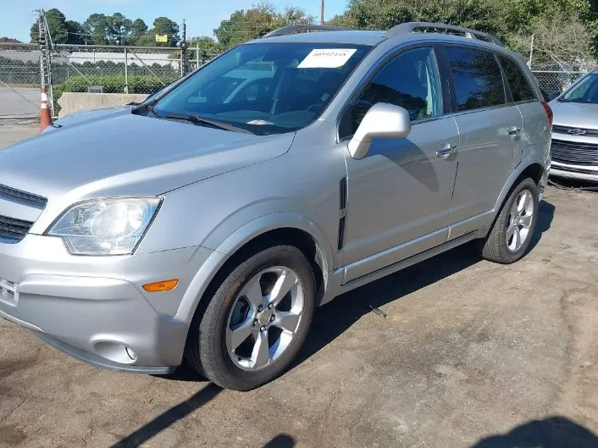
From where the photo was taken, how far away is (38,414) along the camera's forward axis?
2872 mm

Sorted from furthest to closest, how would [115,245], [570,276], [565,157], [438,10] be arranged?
[438,10]
[565,157]
[570,276]
[115,245]

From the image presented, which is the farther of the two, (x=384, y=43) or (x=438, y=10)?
(x=438, y=10)

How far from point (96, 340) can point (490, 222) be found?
325cm

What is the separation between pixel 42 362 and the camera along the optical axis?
331cm

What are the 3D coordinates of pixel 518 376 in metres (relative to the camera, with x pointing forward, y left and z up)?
(3.42, -1.21, -0.84)

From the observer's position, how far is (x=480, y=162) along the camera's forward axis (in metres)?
4.38

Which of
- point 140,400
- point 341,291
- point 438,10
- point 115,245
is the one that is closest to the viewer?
point 115,245

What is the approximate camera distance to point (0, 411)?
2.87m

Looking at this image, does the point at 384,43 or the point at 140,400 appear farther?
the point at 384,43

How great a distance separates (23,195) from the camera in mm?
2770

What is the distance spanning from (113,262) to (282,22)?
53.1 meters

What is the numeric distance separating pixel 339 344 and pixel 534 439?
1.20 meters

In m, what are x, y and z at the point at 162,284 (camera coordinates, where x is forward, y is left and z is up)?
(2.60, 0.59, -0.26)

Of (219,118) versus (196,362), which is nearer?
(196,362)

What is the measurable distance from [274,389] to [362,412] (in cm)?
48

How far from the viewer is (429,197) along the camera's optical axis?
3964mm

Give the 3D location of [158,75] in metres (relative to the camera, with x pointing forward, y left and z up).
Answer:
(20.66, 4.84, 5.11)

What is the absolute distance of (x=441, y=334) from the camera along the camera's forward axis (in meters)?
3.87

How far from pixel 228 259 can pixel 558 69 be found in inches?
847

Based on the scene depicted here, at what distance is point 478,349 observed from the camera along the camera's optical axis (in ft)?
12.2

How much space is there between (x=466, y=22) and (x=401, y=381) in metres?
22.4

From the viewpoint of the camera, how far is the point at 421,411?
3054 mm
